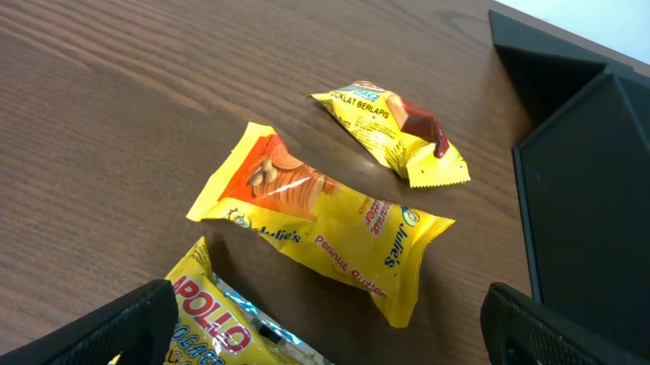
The yellow Apollo packet at [229, 324] appears at a camera distance of 11.1 centimetres.
In this image, the depth of the point at [77, 202] is roughly 15.3 centimetres.
Of the pair the yellow chocolate packet at [390, 120] and the point at [596, 315], the one farther out is the yellow chocolate packet at [390, 120].
The z-distance from the camera to the point at [338, 329] is 15.3 centimetres.
The point at [37, 292] sits 13.0 centimetres from the camera.
